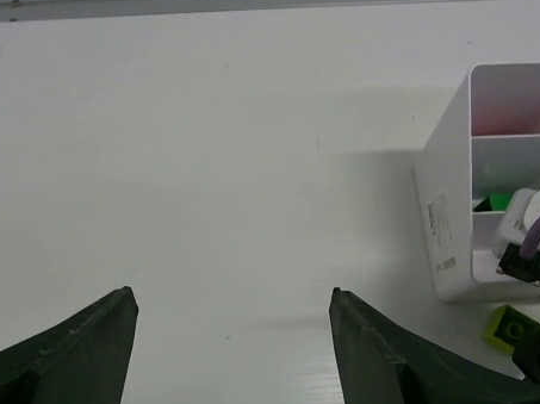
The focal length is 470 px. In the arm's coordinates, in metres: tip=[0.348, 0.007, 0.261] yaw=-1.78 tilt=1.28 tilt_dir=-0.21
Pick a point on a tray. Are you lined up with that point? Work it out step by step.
Tray: at (457, 210)
Where the gripper would land, going straight down: (244, 385)
Gap right in the image ≈ 0.165 m
Gap up in the image ≈ 0.119 m
Image right, in the arm's axes = (cos(yaw), sin(yaw)) = (cos(-1.78), sin(-1.78)) = (-0.208, -0.978)
Image up, in the arm's axes = (-sin(yaw), cos(yaw)) = (0.978, -0.208)
Move = gap right · image right + gap up · image up = 0.165 · (-0.208, -0.978) + 0.119 · (0.978, -0.208) = (0.082, -0.186) m
Target = tip + move = (0.348, 0.007) + (0.082, -0.186) = (0.430, -0.179) m
Length of the move = √(0.082² + (-0.186)²) = 0.203 m
Lined up (within 0.02 m)? 0.203 ≥ 0.02, so no
